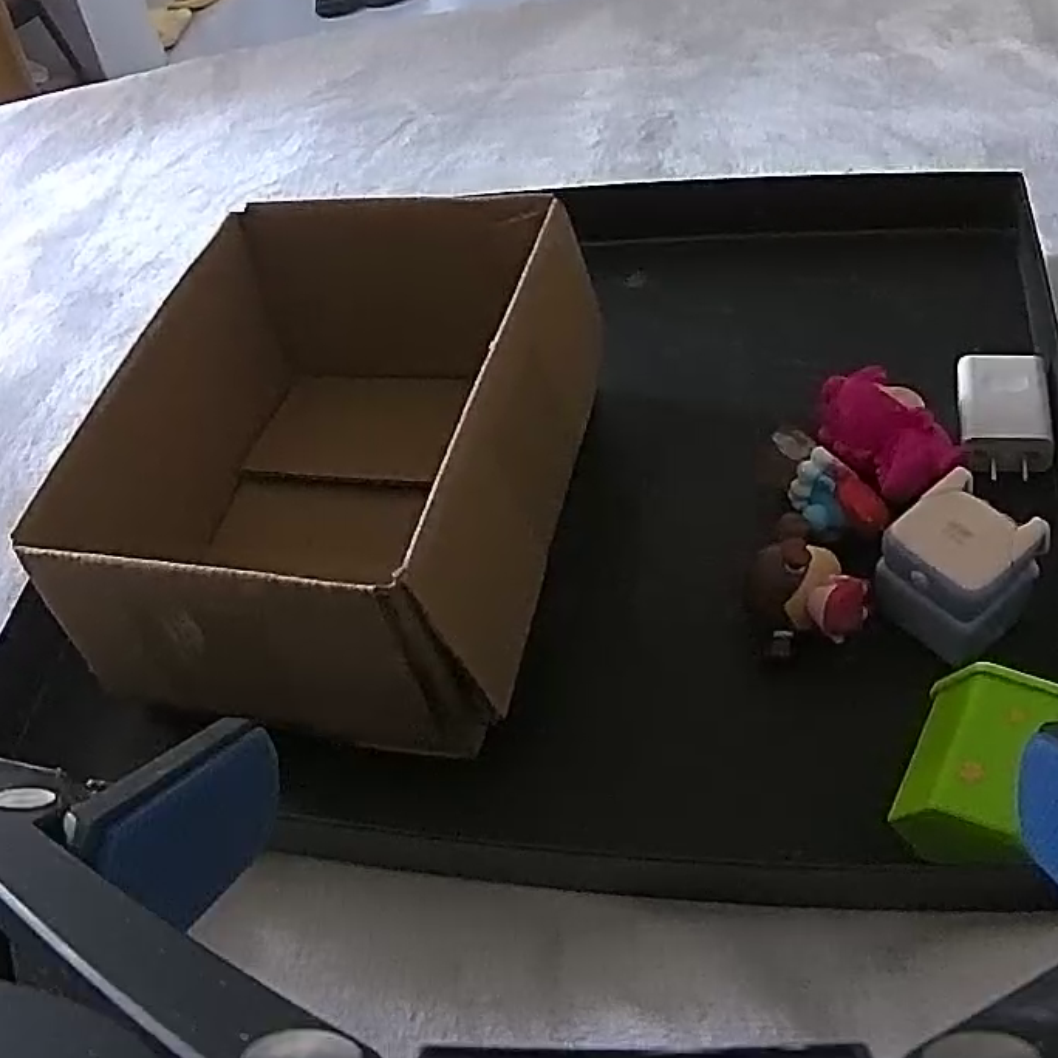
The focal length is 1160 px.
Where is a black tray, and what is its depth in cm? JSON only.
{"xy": [668, 761], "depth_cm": 36.0}
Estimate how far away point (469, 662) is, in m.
0.335
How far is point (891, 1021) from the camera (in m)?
0.286
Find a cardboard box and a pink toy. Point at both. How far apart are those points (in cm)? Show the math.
Cardboard box: at (299, 517), depth ~ 45.2 cm
Pink toy: at (874, 427), depth ~ 41.7 cm
Offset across the image ~ 22.6 cm
Depth offset = 45.2 - 41.7 = 3.5 cm
Distance = sqrt(offset across the image**2 + depth offset**2) = sqrt(22.6**2 + 3.5**2) = 22.9 cm
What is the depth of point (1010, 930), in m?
0.299
